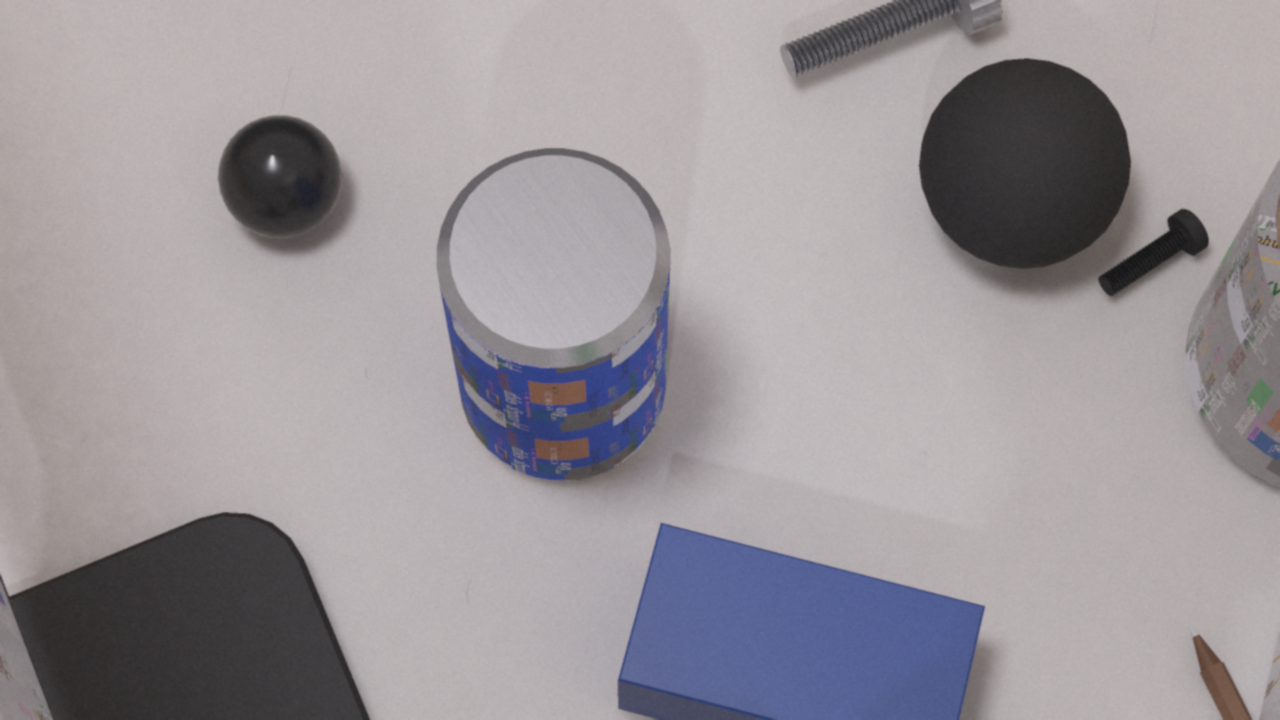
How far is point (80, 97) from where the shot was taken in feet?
3.047

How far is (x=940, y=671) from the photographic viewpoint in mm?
824

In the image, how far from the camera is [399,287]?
907mm

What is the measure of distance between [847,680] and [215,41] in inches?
12.12

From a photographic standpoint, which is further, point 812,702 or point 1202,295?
point 1202,295

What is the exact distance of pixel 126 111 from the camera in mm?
927

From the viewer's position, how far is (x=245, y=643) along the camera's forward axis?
859 millimetres

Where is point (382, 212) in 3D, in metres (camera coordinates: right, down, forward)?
(-0.085, -0.048, 0.916)

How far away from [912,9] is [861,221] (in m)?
0.072

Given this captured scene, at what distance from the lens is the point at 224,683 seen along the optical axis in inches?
33.67

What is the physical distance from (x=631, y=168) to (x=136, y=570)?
20.8 cm

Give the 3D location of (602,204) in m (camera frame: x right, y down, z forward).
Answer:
(-0.011, -0.044, 0.786)

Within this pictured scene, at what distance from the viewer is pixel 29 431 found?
35.09 inches

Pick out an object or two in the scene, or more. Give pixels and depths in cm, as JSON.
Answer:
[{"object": "bolt", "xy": [884, 29], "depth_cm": 91.8}]

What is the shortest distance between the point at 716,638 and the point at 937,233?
6.66 inches

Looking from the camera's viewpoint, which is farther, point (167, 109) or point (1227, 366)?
point (167, 109)

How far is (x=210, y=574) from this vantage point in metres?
0.866
